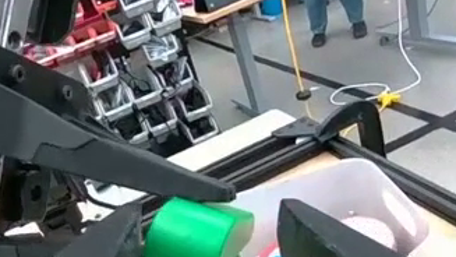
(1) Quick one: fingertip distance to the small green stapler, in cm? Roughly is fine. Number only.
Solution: 1
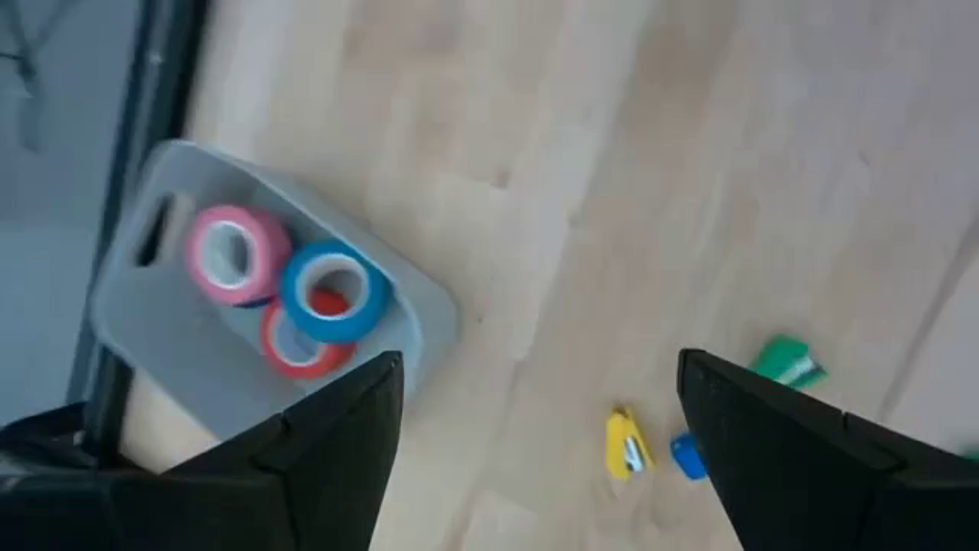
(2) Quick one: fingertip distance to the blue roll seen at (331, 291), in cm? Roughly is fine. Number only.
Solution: 25
